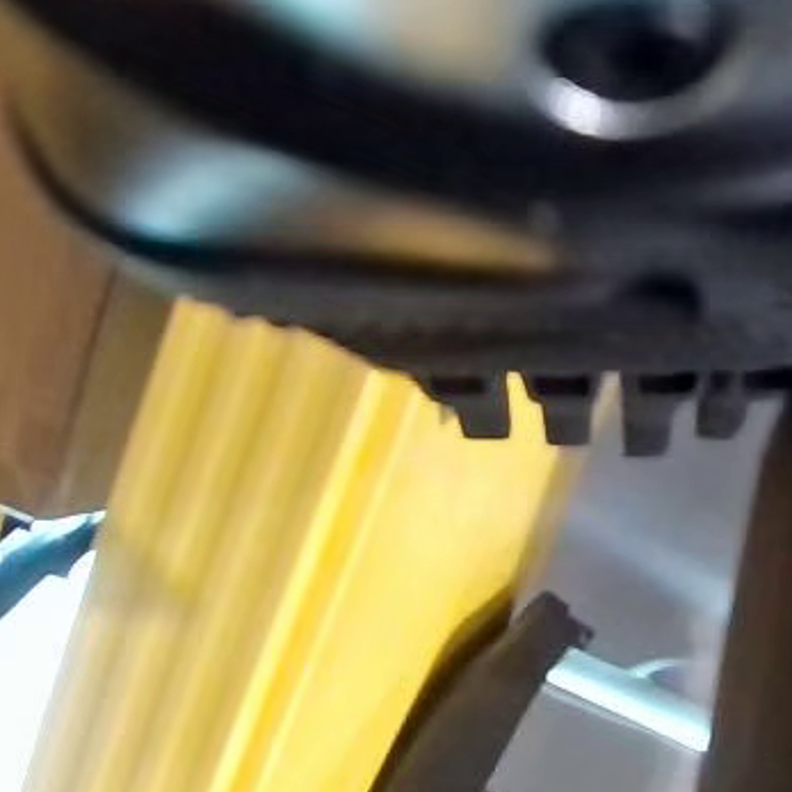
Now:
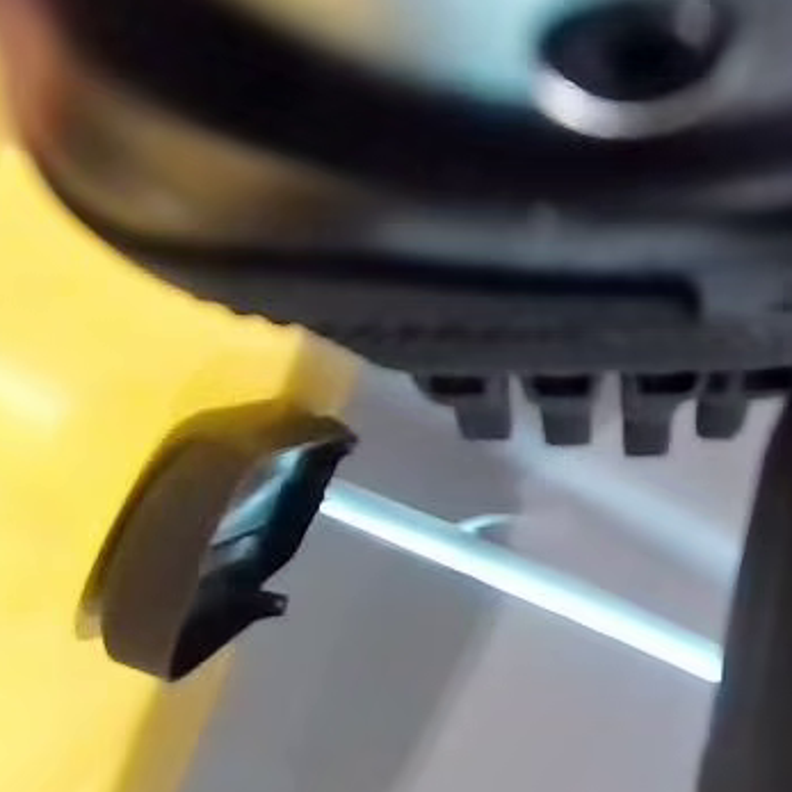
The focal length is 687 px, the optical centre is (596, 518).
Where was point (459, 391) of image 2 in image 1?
on the gripper
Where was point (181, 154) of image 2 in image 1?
moved
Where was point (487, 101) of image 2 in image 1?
moved
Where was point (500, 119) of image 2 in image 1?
moved
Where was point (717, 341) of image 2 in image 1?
on the gripper
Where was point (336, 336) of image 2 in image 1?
on the gripper
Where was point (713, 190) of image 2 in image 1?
on the gripper
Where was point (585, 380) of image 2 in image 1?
on the gripper
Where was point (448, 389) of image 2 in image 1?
on the gripper
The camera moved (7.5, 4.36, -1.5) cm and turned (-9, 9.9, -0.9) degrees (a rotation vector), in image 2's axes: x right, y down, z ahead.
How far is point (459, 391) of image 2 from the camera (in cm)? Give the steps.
In image 1: it moves with the camera, so can't triangulate
Estimated depth ≈ 9.6 cm
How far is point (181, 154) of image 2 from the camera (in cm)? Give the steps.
In image 1: it moved, so can't triangulate
Estimated depth ≈ 4.5 cm
